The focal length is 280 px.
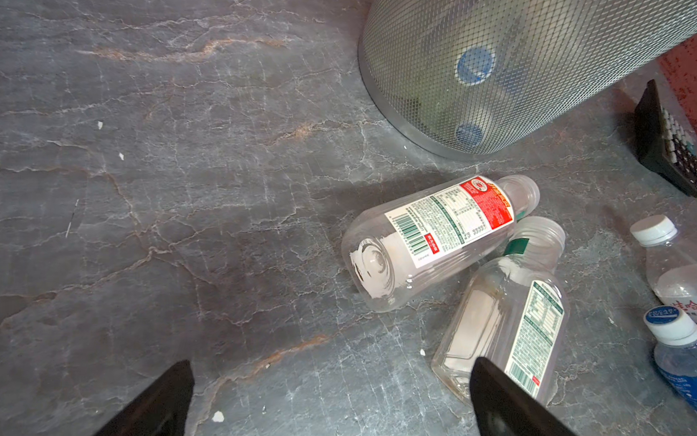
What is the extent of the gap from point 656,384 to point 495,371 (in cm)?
36.7

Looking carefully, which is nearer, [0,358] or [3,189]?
[0,358]

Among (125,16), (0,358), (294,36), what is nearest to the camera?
(0,358)

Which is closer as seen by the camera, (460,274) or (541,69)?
(541,69)

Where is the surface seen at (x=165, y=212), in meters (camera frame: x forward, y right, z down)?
(0.196, -0.133, -0.004)

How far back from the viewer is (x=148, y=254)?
7.26 inches

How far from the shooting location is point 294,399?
7.45 inches

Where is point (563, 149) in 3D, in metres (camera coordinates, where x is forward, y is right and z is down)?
(0.390, 0.282, -0.085)

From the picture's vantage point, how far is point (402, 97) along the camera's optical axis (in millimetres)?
269

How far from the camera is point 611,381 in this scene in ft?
0.95

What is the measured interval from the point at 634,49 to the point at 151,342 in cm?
35.8

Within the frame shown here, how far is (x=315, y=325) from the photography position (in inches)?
8.22

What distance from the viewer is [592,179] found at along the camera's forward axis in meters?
0.39

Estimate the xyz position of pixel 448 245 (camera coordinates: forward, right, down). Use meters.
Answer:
(0.186, 0.064, 0.017)

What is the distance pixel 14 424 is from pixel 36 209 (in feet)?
0.38

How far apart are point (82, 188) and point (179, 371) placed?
17.5 cm

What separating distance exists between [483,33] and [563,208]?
0.24 metres

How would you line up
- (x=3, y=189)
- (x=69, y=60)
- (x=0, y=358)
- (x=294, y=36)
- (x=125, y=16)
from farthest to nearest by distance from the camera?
(x=294, y=36)
(x=125, y=16)
(x=69, y=60)
(x=3, y=189)
(x=0, y=358)

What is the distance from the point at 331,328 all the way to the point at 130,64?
0.850ft

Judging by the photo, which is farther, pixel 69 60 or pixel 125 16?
pixel 125 16

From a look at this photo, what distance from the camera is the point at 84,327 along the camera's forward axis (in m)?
0.16

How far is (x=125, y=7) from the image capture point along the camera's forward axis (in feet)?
0.77

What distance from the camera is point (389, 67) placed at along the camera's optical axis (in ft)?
0.87
